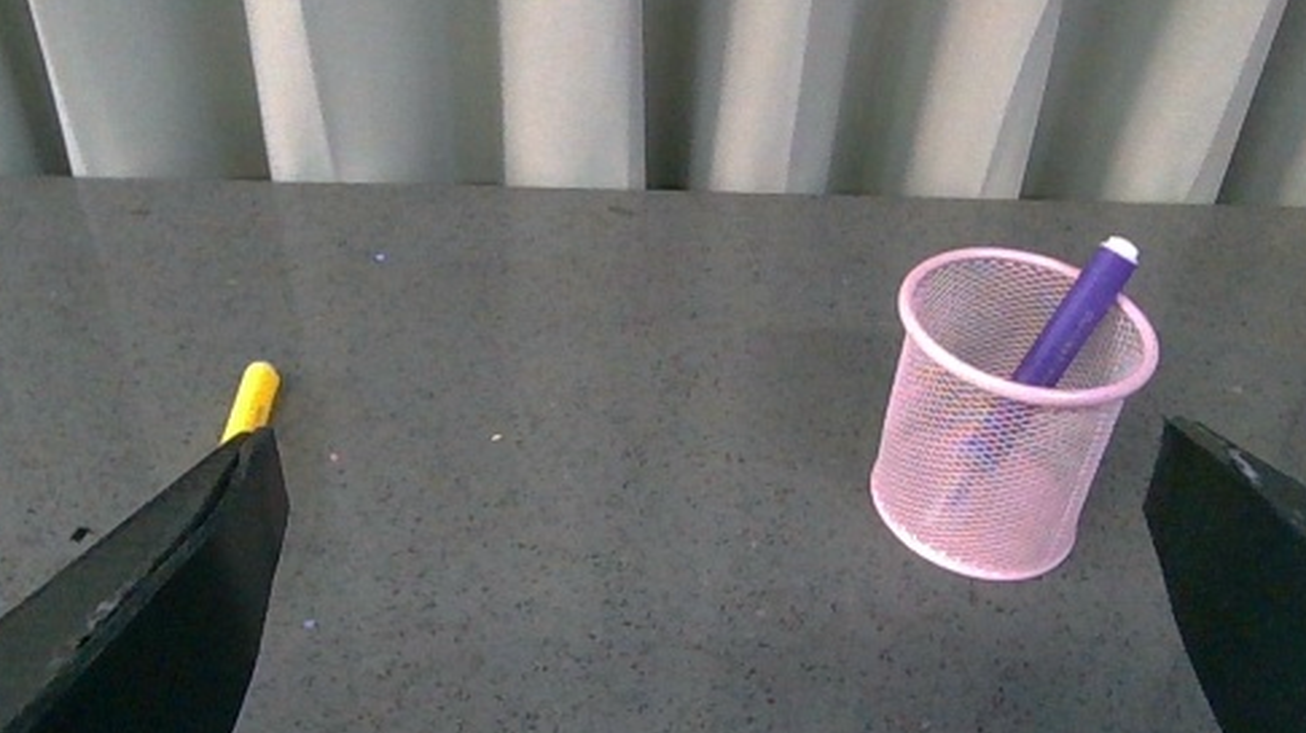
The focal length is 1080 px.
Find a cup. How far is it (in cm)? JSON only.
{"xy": [1009, 444], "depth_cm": 36.9}
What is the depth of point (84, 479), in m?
0.44
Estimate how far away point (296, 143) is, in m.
0.65
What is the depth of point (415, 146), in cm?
67.1
